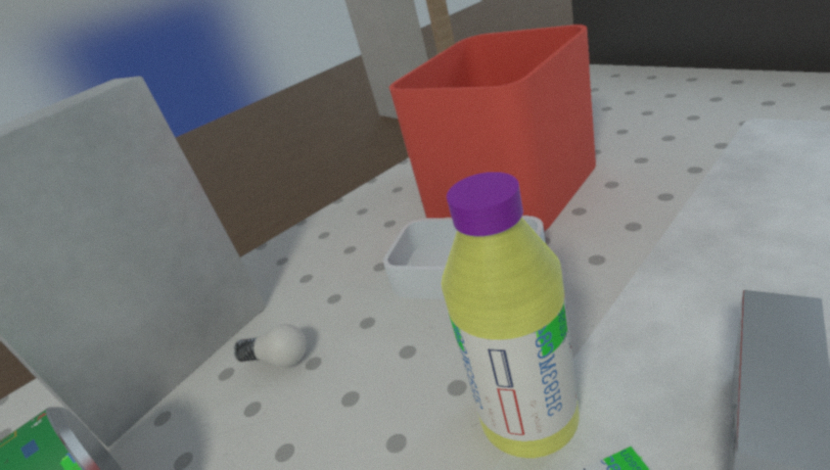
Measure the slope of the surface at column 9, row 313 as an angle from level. 90 deg
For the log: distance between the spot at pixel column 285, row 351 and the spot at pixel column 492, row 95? 233 millimeters
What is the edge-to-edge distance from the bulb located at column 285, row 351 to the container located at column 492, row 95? 172 millimeters
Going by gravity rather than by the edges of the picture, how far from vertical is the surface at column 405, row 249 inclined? 0 deg
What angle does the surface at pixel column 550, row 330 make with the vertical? 0 deg
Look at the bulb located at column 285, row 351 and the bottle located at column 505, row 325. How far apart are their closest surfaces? 135 millimeters
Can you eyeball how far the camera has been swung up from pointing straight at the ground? 58 deg
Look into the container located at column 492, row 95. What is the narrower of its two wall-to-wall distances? 121 millimeters
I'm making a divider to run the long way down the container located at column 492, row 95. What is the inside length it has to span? 138 millimeters
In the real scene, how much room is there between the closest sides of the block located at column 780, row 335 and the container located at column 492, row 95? 183 millimeters
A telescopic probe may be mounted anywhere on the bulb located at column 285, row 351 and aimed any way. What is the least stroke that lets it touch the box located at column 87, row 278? 37 millimeters
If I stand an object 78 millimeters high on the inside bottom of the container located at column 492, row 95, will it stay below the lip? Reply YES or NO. YES
